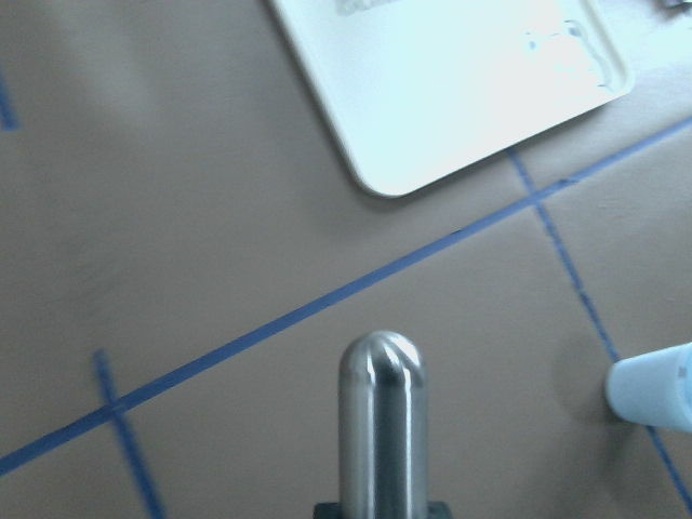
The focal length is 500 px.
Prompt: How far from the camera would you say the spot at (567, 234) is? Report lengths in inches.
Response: 18.8 in.

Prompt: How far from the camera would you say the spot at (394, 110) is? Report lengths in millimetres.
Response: 439 mm.

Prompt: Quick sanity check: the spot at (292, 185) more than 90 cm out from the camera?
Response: Nope.

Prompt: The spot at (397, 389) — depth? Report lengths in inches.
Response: 5.4 in.

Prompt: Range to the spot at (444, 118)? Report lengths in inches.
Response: 18.0 in.

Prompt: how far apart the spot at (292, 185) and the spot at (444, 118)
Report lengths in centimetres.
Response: 16.3 cm.

